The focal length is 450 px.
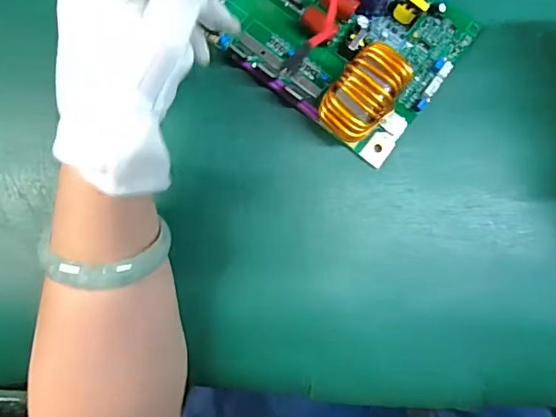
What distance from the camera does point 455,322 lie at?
33.6cm

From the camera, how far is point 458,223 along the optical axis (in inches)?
13.12

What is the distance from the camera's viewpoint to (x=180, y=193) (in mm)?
331

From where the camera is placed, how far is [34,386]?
280 millimetres

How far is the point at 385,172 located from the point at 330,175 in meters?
0.041

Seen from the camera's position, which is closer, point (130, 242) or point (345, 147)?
point (130, 242)

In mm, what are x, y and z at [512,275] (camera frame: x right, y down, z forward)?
(171, 47, 334)

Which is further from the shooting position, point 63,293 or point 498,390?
point 498,390

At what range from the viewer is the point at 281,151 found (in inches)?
13.15

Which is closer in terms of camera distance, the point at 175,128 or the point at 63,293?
the point at 63,293

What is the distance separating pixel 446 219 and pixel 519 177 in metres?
0.066

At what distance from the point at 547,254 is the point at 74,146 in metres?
0.319

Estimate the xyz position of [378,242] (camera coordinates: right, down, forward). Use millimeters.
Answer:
(74, 23, 335)

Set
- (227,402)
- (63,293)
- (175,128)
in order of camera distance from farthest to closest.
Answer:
1. (227,402)
2. (175,128)
3. (63,293)

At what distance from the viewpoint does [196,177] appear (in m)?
0.333

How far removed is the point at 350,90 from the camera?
10.62 inches

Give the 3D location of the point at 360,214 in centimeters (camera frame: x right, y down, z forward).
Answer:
(6.1, 0.3, 33.4)

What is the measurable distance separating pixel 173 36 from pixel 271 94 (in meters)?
0.134

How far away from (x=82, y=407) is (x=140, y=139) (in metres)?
0.160

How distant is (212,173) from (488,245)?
0.684ft

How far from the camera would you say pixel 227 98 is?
333 mm

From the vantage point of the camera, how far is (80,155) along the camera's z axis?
0.223 m

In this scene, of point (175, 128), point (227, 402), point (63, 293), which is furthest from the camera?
point (227, 402)
